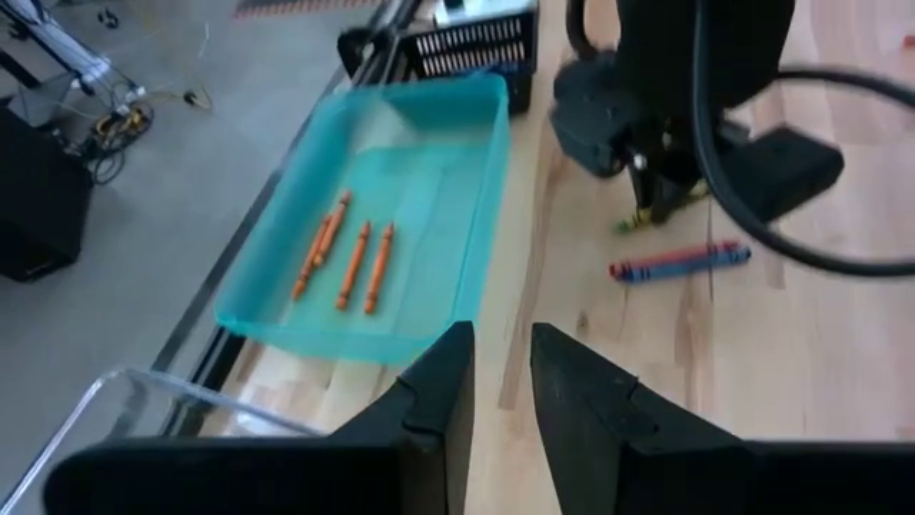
### If the gripper were moved to the right, would it end up farther from the teal tray at (405,142)?
Yes

### Toward the teal tray at (405,142) in the image: is the orange crayon at (366,228) moved up or down?
Up

### Which side should the orange crayon at (366,228) be moved toward, right or left in this photo, to come in line with the gripper?
Right

